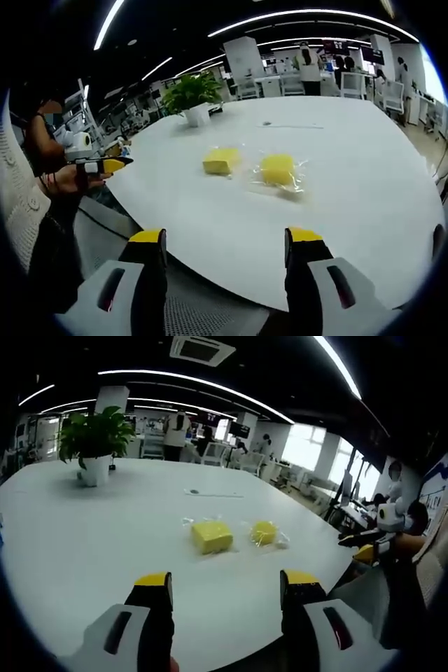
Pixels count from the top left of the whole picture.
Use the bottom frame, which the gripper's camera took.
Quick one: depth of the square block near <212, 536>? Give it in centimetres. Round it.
34 centimetres
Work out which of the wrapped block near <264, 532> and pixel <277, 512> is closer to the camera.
The wrapped block near <264, 532>
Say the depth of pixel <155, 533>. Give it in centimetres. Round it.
35 centimetres
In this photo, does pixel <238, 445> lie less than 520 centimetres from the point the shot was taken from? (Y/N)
Y
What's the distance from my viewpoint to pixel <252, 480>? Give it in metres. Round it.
1.17 metres
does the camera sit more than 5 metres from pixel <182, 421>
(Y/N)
N
